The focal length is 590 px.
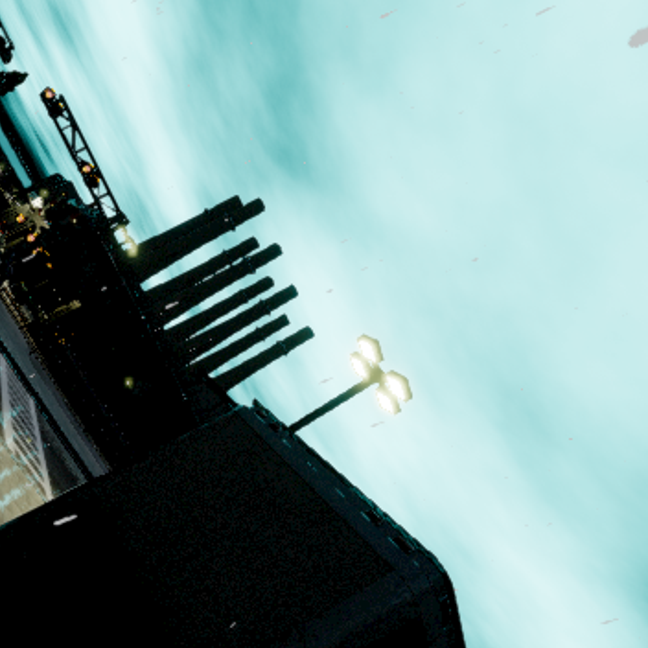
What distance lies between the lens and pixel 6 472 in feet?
42.6

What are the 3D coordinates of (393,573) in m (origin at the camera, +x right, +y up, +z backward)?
(0.36, -1.39, -3.25)

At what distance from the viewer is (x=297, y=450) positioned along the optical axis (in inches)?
179

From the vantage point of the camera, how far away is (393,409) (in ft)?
55.9

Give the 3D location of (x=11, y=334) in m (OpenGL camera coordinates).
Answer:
(-16.57, -0.57, -28.87)

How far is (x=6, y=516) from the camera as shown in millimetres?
11106

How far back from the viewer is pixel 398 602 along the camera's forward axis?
3134 millimetres

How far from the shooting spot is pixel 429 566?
332 cm

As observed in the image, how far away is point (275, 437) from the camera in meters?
4.69

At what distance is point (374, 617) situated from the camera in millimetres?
3073

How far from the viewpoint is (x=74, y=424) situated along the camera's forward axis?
115 ft
